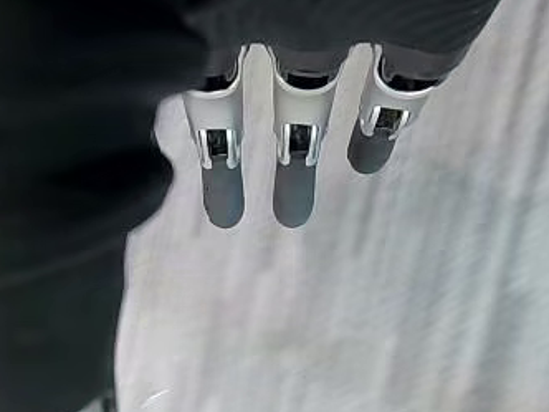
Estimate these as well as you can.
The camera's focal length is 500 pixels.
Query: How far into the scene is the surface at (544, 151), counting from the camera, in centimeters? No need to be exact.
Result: about 51 centimeters
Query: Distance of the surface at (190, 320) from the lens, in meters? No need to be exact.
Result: about 0.71 meters
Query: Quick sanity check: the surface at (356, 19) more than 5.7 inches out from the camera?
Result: no
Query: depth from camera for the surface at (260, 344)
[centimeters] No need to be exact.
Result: about 65 centimeters
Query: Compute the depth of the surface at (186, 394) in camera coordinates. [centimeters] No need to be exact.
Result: about 70 centimeters
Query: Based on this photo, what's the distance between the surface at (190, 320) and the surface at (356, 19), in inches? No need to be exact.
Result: about 26 inches
